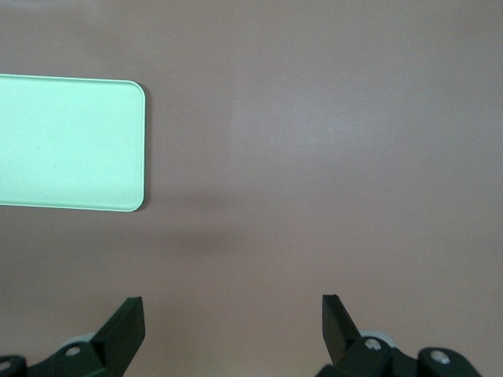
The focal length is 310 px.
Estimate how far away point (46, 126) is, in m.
0.619
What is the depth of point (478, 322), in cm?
64.9
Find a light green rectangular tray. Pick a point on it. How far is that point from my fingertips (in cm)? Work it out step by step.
Where the fingertips would meet: at (233, 300), depth ≈ 16.4 cm
Light green rectangular tray: at (71, 141), depth ≈ 62.2 cm
Forward = object depth − fingertip depth = 62.2 − 16.4 = 45.8 cm
Right of the fingertips ≈ -36.3 cm
Down from the fingertips ≈ -15.9 cm
Distance = √(forward² + right² + down²) = √(45.8² + (-36.3)² + (-15.9)²) = 60.6 cm
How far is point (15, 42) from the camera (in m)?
0.605
